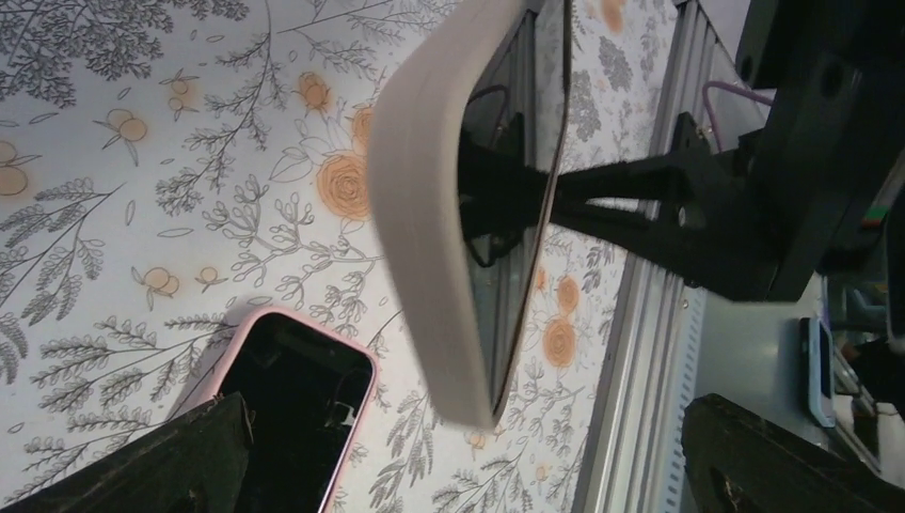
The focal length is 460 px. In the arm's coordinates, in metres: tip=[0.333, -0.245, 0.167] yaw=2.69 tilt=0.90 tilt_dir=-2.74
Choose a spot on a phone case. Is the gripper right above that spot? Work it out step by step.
Phone case: pixel (218, 376)
Where the gripper would land: (255, 383)
Offset right in the image ≈ -0.015 m
Offset up in the image ≈ 0.003 m
Image right, in the arm's axes = (cos(yaw), sin(yaw)) = (cos(2.69), sin(2.69)) = (-0.900, 0.436)
Image up, in the arm's axes = (-sin(yaw), cos(yaw)) = (-0.436, -0.900)
Move = offset right · image right + offset up · image up = -0.015 · (-0.900, 0.436) + 0.003 · (-0.436, -0.900) = (0.012, -0.009) m
Goal = tip + move = (0.333, -0.245) + (0.012, -0.009) = (0.345, -0.254) m
Distance to move = √(0.012² + (-0.009)²) = 0.015 m
Lined up (within 0.02 m)? 0.015 < 0.02, so yes
